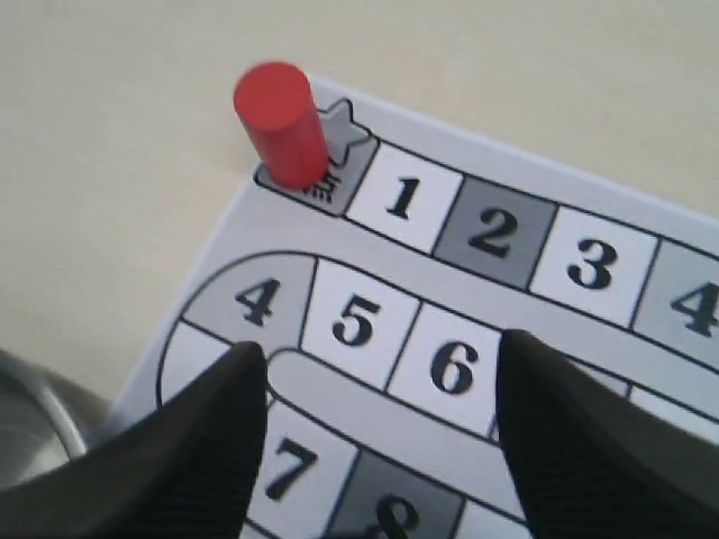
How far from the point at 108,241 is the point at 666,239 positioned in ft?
0.890

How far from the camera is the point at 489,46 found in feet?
1.002

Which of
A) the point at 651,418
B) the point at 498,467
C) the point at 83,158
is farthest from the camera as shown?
the point at 83,158

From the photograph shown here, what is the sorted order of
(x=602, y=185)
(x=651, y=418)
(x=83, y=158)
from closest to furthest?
(x=651, y=418) < (x=602, y=185) < (x=83, y=158)

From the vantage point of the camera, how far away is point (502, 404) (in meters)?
0.118

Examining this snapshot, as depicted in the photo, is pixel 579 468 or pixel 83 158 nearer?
pixel 579 468

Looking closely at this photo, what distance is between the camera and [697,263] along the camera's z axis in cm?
25.3

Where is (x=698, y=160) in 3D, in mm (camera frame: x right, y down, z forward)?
(164, -42, 270)

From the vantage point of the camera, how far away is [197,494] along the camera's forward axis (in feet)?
0.264

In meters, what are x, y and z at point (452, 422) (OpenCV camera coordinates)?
(0.040, 0.075, 0.239)

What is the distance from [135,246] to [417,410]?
6.35 inches

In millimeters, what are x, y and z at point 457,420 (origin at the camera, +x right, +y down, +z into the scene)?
(43, 75, 239)

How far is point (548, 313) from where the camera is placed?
0.251m

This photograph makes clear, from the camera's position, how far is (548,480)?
0.094 meters

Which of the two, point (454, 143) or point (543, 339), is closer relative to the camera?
point (543, 339)

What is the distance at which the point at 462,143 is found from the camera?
0.938ft

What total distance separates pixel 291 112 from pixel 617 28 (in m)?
0.191

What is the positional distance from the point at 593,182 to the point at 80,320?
25.9 centimetres

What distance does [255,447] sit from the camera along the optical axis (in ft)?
0.370

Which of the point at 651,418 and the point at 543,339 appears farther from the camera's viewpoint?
the point at 543,339

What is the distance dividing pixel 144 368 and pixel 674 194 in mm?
263

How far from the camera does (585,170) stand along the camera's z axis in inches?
10.80

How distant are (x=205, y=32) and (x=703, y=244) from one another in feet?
0.939
